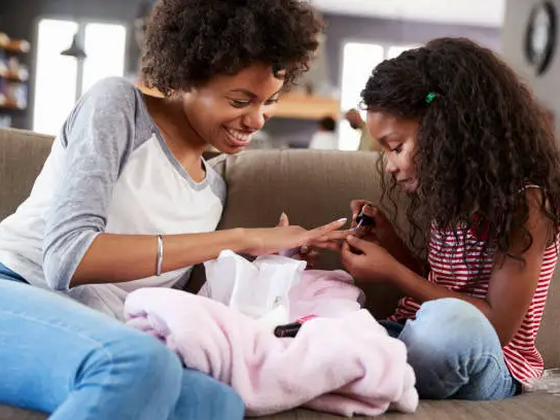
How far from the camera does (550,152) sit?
1.45 m

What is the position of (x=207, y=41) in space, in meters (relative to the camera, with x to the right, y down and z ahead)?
(-0.14, -0.32, 1.43)

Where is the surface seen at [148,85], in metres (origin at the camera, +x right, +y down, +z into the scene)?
(-0.28, -0.26, 1.59)

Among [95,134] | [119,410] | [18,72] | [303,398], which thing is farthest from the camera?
[18,72]

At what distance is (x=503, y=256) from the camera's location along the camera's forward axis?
53.2 inches

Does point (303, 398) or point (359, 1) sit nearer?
point (303, 398)

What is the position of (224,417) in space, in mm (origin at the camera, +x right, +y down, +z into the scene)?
(-74, 280, 1006)

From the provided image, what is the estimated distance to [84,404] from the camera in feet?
2.93

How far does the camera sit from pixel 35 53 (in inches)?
399

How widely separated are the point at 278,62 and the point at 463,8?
378 inches

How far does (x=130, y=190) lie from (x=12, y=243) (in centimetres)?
23

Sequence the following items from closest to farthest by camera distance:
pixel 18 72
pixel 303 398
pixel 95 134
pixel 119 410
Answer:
pixel 119 410, pixel 303 398, pixel 95 134, pixel 18 72

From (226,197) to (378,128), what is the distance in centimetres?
46

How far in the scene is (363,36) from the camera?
37.1 feet

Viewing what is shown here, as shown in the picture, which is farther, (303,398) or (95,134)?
(95,134)

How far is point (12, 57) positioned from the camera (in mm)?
9746

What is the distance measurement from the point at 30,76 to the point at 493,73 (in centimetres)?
948

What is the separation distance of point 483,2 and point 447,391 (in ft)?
30.8

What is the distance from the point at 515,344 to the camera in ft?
4.80

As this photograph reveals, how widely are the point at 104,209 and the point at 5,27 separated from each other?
383 inches

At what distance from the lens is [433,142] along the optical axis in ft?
4.65

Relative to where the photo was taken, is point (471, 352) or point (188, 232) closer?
point (471, 352)

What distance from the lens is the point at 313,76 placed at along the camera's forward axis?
1063 cm
